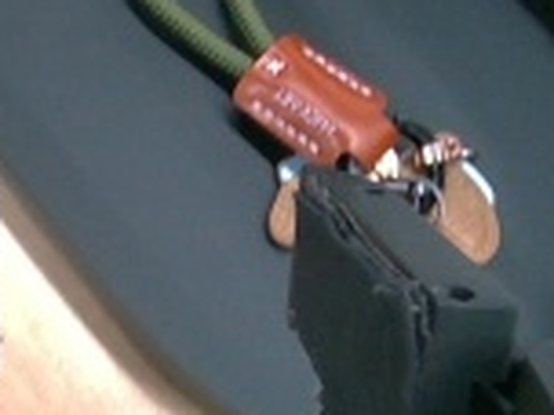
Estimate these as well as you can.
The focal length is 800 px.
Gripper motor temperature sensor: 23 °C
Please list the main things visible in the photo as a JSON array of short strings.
["keychain", "dark gripper finger", "dark gray surface"]

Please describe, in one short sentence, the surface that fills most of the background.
The background is mostly a smooth, dark gray surface.

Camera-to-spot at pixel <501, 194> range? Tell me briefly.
Depth: 23.0 cm.

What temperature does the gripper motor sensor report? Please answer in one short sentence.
The gripper motor sensor reports a temperature of 23 °C.

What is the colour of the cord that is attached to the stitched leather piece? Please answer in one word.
Green

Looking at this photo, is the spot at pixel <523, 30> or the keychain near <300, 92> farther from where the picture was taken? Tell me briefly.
The spot at pixel <523, 30> is more distant.

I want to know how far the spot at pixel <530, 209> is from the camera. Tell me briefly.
The spot at pixel <530, 209> sits about 23.1 cm away.

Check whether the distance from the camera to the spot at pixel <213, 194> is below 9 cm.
No

